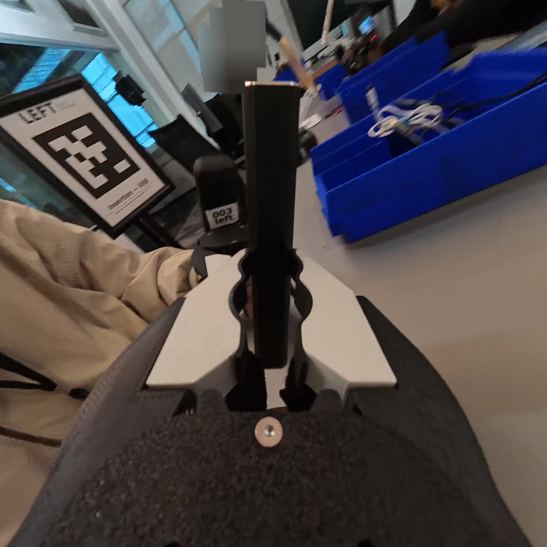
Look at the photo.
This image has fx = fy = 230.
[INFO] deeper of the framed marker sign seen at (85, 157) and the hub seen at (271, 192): The framed marker sign
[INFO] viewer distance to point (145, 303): 405 millimetres
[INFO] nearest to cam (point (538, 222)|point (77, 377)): Point (538, 222)
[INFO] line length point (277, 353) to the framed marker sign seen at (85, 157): 683 millimetres
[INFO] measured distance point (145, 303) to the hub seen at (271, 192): 384 millimetres
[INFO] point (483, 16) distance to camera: 709 millimetres
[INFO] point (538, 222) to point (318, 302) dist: 307 millimetres
